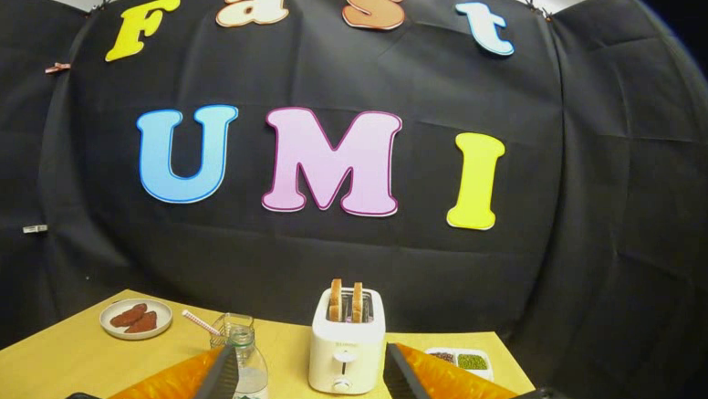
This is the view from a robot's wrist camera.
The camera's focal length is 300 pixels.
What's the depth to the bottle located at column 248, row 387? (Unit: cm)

27

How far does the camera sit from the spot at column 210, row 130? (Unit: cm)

71

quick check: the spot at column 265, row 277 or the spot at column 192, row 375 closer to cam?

spot at column 192, row 375

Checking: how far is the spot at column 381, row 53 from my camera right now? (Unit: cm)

74

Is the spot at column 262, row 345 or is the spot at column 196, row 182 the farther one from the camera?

spot at column 196, row 182

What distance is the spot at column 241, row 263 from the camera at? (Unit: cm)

73

